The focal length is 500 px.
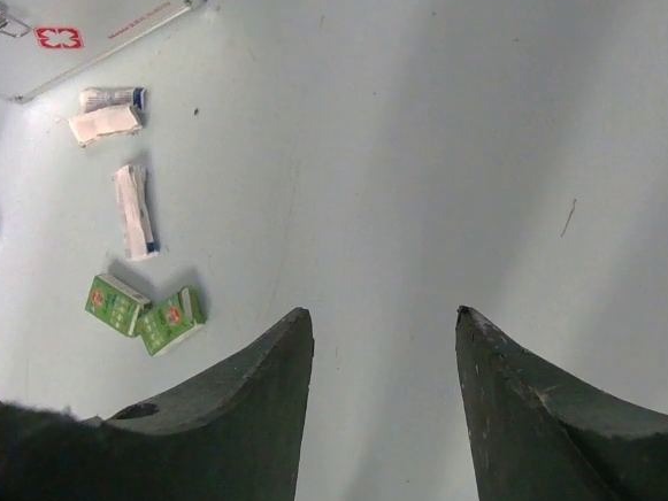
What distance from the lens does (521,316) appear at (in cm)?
31.6

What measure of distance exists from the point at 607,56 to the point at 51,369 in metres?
0.570

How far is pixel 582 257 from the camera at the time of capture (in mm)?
299

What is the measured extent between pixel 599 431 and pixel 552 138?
29.6cm

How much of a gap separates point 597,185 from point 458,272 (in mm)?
106

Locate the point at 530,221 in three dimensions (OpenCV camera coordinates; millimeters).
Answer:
(130, -19, 315)

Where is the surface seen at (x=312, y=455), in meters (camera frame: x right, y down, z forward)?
(-0.016, 0.161, 0.388)

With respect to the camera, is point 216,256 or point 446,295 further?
point 216,256

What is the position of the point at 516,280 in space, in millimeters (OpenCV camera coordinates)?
(122, 20, 318)

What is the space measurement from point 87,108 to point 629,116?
47.5 cm

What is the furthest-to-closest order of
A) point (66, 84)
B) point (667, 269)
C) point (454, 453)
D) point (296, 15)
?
point (66, 84), point (296, 15), point (454, 453), point (667, 269)

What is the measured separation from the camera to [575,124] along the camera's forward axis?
30.3 centimetres

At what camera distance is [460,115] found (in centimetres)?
33.8

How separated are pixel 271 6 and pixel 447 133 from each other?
0.620 feet

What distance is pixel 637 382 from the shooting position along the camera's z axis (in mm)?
283

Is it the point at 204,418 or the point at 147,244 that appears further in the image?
the point at 147,244

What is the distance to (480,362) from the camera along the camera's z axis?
106 mm

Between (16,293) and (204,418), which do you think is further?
(16,293)

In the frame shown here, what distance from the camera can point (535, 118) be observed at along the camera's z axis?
0.315 meters

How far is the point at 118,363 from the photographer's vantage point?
486mm

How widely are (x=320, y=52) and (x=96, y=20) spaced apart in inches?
7.93

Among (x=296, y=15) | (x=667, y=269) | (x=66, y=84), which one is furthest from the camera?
(x=66, y=84)

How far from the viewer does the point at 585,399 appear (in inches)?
2.98
